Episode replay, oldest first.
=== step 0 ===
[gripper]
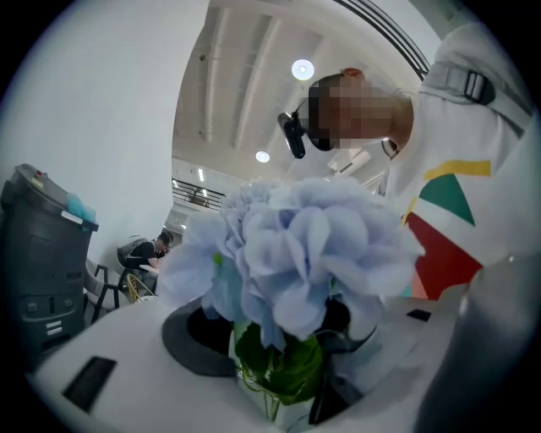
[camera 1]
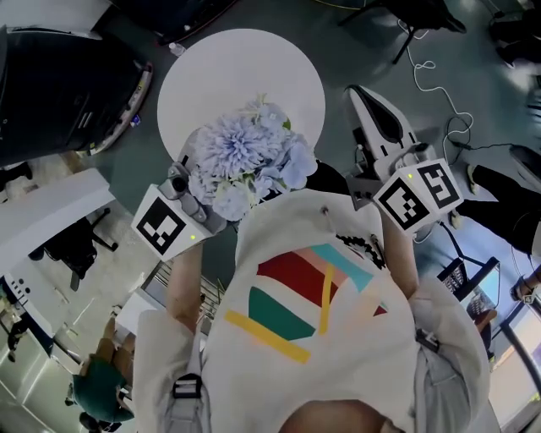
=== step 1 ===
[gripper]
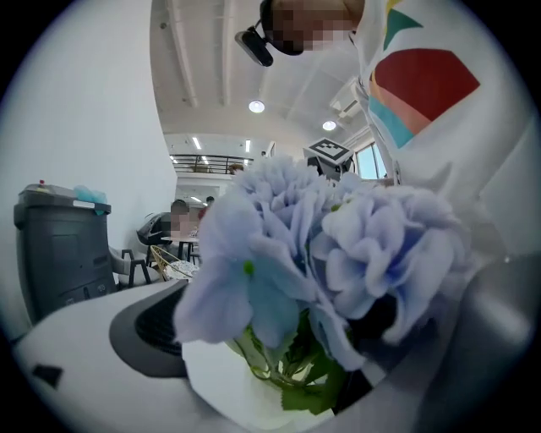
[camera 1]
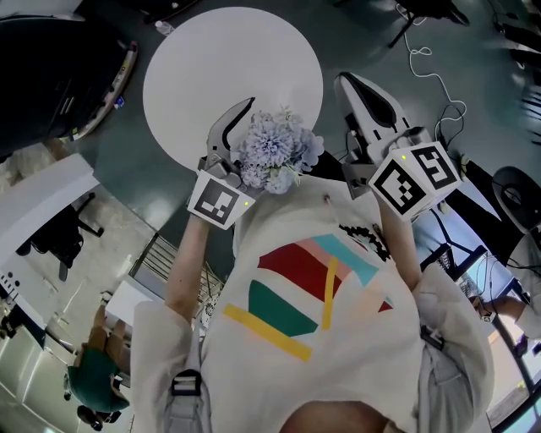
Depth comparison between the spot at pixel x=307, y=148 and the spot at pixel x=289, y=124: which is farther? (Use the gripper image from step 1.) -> spot at pixel x=289, y=124
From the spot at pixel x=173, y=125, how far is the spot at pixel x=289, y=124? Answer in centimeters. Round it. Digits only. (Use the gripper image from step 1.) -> 528
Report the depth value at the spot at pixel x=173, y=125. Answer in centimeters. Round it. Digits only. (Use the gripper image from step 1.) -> 408
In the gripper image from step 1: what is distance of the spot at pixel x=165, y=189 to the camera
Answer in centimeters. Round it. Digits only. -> 221
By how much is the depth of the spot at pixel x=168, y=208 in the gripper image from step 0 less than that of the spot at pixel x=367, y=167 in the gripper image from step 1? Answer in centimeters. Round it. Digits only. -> 226
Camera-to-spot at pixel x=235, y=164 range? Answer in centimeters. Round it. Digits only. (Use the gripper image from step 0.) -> 573
